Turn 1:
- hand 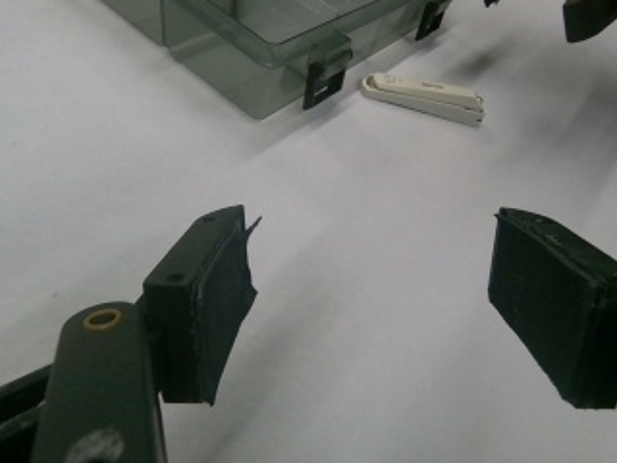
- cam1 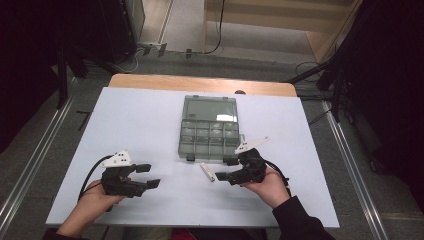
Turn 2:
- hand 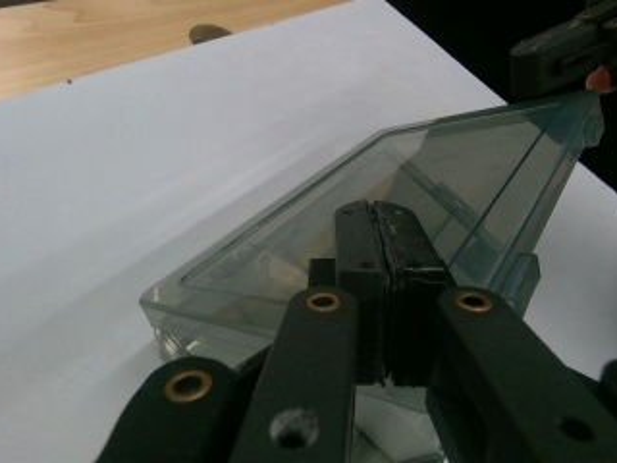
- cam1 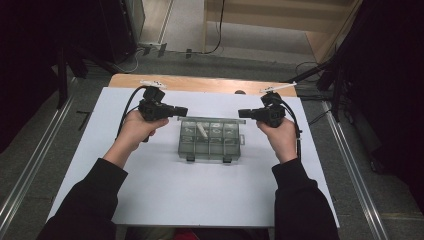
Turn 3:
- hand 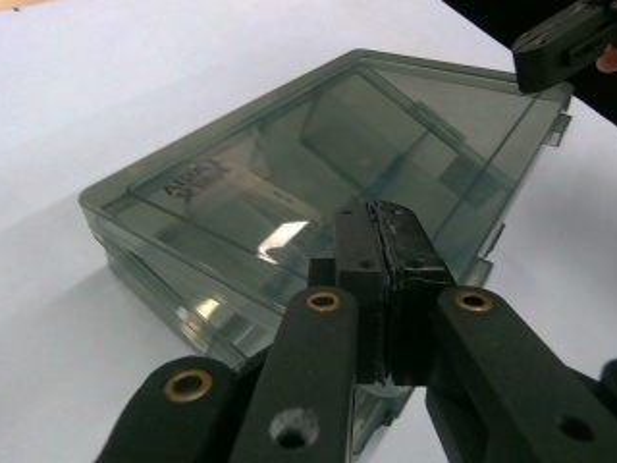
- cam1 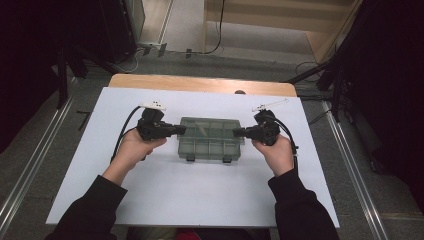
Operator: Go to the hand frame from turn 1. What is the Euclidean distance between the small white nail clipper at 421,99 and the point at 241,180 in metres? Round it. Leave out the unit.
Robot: 0.12
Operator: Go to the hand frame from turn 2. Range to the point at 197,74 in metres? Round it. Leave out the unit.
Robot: 0.32
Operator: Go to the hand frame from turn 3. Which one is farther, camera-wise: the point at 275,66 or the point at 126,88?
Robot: point at 275,66
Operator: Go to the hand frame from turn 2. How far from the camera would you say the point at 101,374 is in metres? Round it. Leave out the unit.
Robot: 0.19
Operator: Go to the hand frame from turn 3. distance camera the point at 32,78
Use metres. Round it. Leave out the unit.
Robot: 0.24
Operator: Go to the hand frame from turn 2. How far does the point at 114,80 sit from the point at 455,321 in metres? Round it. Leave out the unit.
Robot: 0.30
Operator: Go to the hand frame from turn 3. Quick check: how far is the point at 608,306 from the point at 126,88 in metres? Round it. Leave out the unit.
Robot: 0.35
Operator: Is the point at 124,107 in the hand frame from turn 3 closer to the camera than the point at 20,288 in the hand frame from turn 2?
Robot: No
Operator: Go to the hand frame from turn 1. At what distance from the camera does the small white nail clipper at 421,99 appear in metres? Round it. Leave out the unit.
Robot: 0.23
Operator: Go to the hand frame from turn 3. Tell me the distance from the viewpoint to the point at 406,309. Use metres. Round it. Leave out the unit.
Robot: 0.08
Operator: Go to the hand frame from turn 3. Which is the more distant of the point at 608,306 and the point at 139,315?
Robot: point at 608,306
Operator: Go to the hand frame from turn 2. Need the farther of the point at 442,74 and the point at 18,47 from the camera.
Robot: point at 442,74
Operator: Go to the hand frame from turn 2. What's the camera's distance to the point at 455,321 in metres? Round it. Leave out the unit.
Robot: 0.07
